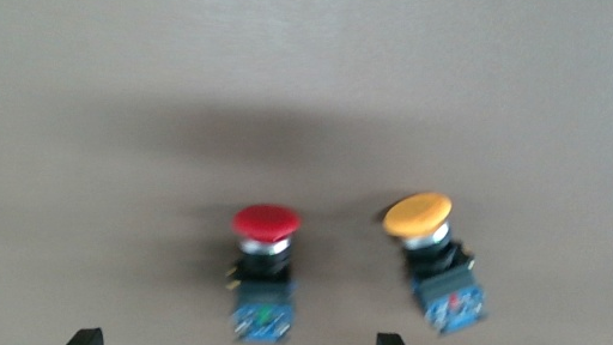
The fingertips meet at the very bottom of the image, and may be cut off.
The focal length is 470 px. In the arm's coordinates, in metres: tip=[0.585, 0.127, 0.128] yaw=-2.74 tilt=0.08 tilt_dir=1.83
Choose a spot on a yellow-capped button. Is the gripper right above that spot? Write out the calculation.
Yellow-capped button: at (435, 264)
Spot straight below the gripper: (256, 242)
Offset right in the image: about 0.104 m
Offset up in the image: about -0.015 m
Image right, in the arm's axes = (cos(yaw), sin(yaw)) = (cos(-2.74), sin(-2.74)) = (-0.920, -0.391)
Image up, in the arm's axes = (-sin(yaw), cos(yaw)) = (0.391, -0.920)
Move = offset right * image right + offset up * image up = 0.104 * (-0.920, -0.391) + (-0.015) * (0.391, -0.920) = (-0.102, -0.027) m
Target = tip + move = (0.585, 0.127) + (-0.102, -0.027) = (0.483, 0.100) m
Distance to move = sqrt((-0.102)^2 + (-0.027)^2) = 0.106 m
Lined up (within 0.02 m)? 0.106 >= 0.02, so no
